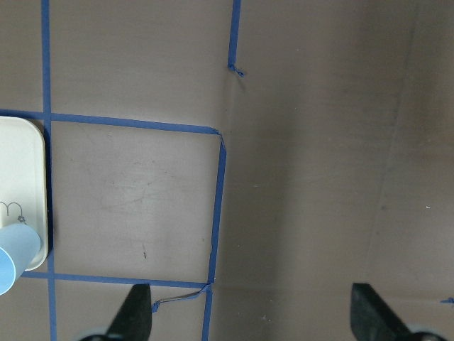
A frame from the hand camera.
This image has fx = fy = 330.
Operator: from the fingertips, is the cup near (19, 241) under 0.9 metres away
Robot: yes
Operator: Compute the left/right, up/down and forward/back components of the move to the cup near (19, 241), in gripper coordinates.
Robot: 0.289 metres left; 0.063 metres down; 0.262 metres forward
